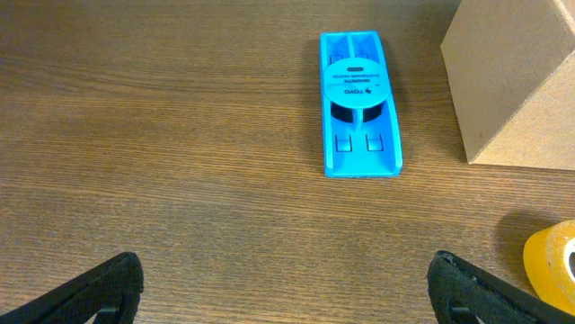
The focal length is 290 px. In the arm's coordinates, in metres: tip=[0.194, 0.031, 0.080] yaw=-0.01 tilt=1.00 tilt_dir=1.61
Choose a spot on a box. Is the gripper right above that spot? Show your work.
Box: pixel (508, 46)
Going straight down, the gripper lands at: (297, 298)
Error right in the image ≈ 0.129 m
Error up in the image ≈ 0.128 m
Image right, in the arm's axes = (cos(yaw), sin(yaw)) = (cos(-0.01), sin(-0.01)) = (1.000, -0.010)
Image up, in the arm's axes = (-sin(yaw), cos(yaw)) = (0.010, 1.000)
Move = error right × image right + error up × image up = 0.129 × (1.000, -0.010) + 0.128 × (0.010, 1.000) = (0.130, 0.127) m
Goal = tip + move = (0.194, 0.031) + (0.130, 0.127) = (0.324, 0.158) m
Length of the move = √(0.130² + 0.127²) = 0.182 m
Lined up (within 0.02 m)? 0.182 ≥ 0.02, so no
